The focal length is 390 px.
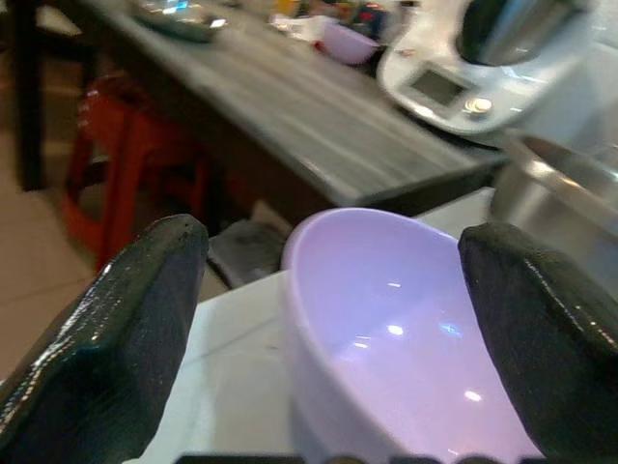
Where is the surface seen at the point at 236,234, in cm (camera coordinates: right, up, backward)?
(-19.0, -2.6, -101.6)

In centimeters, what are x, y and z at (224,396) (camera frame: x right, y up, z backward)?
(-3.4, -6.9, -15.6)

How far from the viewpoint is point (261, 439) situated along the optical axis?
0.482ft

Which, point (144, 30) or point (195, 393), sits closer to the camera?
point (195, 393)

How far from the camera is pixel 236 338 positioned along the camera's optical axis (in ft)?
0.60

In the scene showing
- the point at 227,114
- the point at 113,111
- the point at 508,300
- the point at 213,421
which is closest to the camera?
the point at 508,300

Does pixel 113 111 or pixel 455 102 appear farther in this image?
pixel 113 111

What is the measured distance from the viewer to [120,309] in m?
0.06

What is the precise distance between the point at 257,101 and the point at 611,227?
38.7 cm

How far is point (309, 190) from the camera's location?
39.4 cm

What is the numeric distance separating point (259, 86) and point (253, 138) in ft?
0.49

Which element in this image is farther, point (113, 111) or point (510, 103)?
point (113, 111)

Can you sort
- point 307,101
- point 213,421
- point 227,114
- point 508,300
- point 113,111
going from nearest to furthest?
point 508,300 → point 213,421 → point 227,114 → point 307,101 → point 113,111

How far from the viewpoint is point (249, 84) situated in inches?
20.89

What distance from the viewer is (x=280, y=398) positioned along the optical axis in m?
0.16

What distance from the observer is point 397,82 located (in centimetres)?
74.4

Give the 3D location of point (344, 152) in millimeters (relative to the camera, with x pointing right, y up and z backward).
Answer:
(41, 83, -447)

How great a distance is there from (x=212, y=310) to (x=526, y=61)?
0.71 metres

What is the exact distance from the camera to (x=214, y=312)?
19.1cm

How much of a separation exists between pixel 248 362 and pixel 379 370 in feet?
0.21

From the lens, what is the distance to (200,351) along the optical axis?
0.17 meters

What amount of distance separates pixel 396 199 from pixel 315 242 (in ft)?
0.92

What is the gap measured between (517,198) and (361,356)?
0.669 feet
